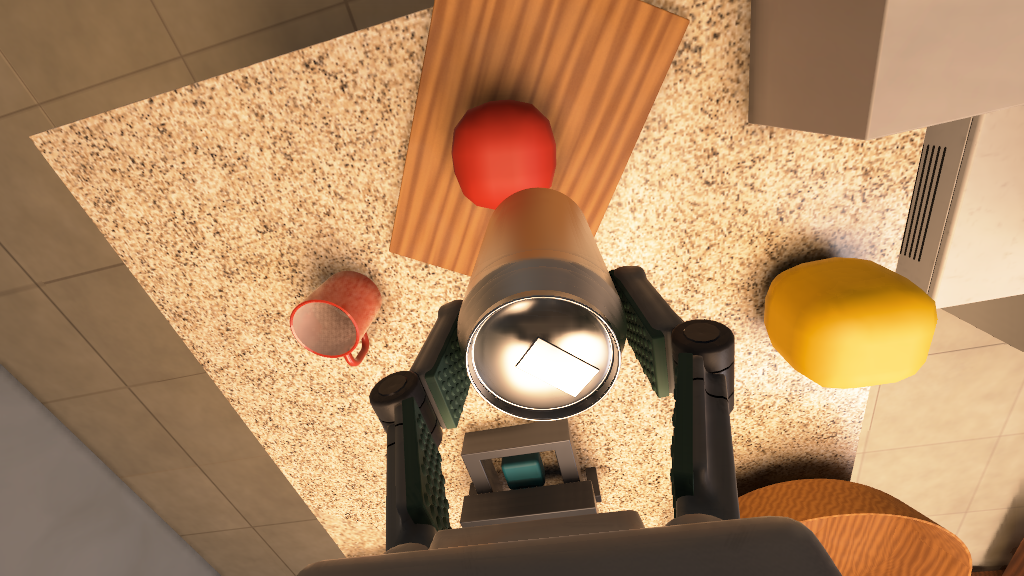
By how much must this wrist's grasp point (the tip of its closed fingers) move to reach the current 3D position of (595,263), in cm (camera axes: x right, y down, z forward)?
(1.6, -2.2, -2.3)

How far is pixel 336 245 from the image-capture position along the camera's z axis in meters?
0.547

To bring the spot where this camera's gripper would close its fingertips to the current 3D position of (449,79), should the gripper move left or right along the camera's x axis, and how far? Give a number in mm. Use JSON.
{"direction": "left", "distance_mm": 83}

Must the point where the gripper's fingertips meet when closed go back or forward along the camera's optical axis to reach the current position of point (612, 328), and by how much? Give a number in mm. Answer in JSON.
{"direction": "back", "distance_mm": 42}

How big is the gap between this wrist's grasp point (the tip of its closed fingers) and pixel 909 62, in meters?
0.337

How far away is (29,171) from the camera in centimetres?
147.9

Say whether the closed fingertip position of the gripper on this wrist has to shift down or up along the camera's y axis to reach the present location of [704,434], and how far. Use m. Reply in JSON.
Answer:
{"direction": "down", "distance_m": 0.017}

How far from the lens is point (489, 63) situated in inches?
16.70

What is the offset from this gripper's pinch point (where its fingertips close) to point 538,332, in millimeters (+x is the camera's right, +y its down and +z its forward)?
(-4, 1, -37)

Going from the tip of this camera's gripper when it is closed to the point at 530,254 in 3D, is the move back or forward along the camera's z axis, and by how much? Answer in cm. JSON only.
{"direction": "back", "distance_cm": 3.1}

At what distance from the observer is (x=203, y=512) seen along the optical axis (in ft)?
8.013

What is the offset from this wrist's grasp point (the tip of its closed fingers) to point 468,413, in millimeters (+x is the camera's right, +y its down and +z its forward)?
(-90, 210, 527)

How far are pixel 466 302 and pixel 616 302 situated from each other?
5.0 centimetres

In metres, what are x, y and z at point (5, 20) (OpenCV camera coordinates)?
(-1.649, -0.871, 1.253)

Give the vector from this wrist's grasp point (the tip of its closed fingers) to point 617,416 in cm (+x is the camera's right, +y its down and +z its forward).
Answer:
(17.2, 21.1, 51.6)

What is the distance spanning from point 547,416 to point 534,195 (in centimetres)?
11.2

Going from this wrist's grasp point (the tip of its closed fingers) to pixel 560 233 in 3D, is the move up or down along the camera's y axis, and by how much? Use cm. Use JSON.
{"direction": "up", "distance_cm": 3.4}

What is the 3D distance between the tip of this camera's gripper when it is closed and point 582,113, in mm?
364

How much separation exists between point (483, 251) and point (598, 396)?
0.072 metres

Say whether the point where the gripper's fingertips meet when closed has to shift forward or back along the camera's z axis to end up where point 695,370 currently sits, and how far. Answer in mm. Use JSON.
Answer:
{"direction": "back", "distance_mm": 61}
